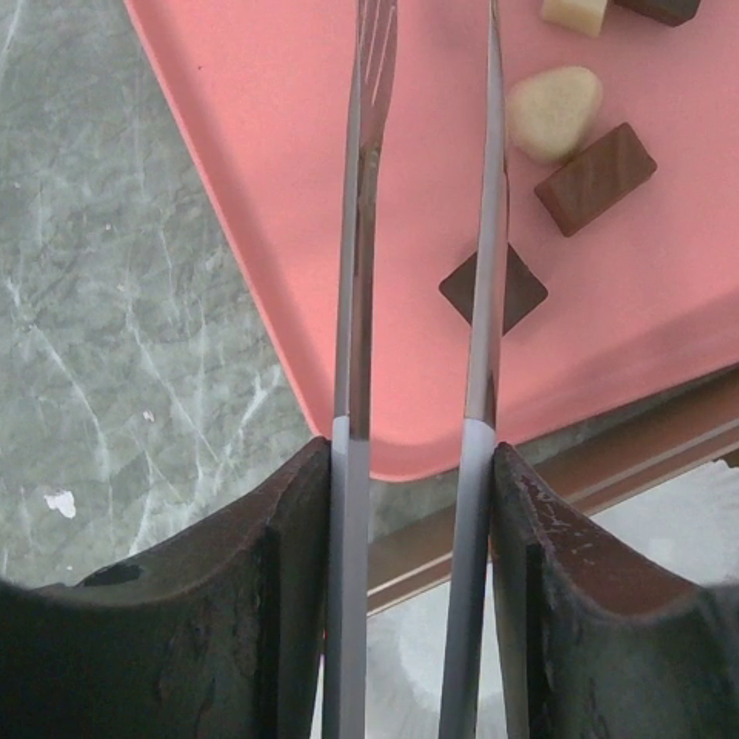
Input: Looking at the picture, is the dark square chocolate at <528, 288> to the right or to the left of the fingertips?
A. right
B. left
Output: A
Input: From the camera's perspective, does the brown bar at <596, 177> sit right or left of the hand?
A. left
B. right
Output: B
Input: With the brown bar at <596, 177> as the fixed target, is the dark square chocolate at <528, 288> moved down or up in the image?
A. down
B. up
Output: B
